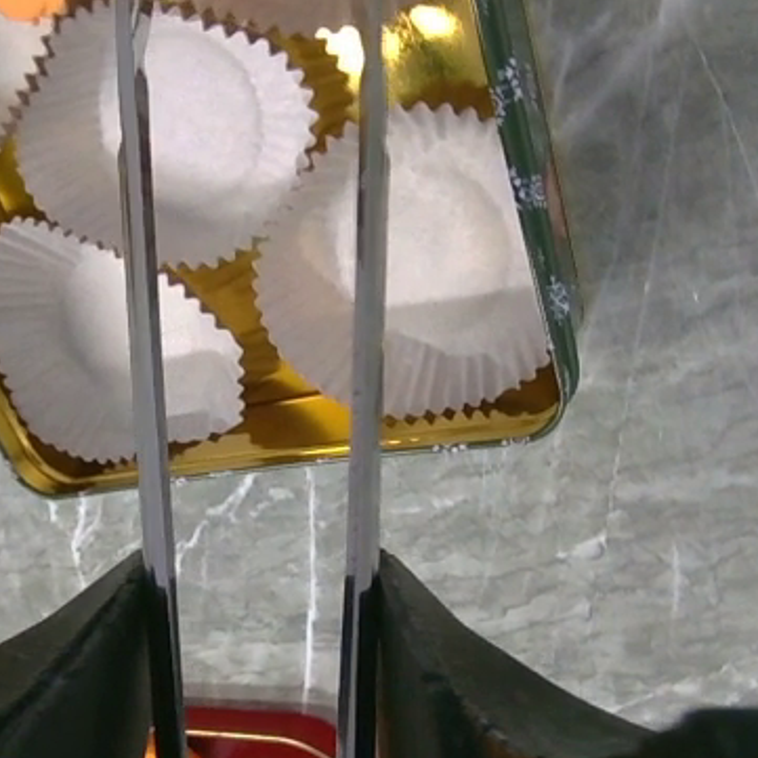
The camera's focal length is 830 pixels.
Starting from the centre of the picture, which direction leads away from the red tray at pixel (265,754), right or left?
right

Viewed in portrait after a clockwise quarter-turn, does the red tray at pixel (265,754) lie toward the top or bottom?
top

